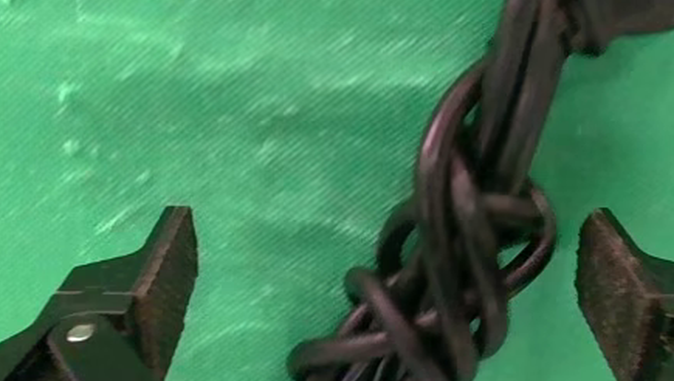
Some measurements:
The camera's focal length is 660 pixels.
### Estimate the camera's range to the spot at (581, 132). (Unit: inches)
6.7

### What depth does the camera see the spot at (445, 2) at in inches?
6.4

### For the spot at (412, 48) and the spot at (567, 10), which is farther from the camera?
spot at (412, 48)

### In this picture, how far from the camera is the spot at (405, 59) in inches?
6.5

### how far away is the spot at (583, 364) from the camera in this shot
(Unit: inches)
7.2

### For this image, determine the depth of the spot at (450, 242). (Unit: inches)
5.6

